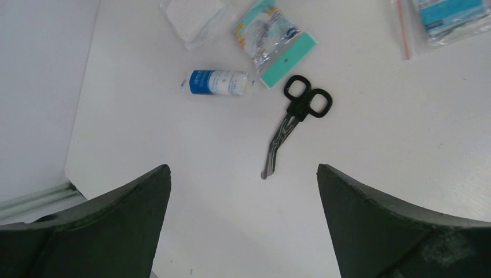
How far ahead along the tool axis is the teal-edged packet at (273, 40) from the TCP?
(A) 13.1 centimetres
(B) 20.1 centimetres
(B)
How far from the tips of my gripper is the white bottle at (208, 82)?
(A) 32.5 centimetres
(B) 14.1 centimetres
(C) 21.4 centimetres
(C)
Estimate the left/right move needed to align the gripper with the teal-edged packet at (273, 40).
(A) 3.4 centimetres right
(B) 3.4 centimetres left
(A)
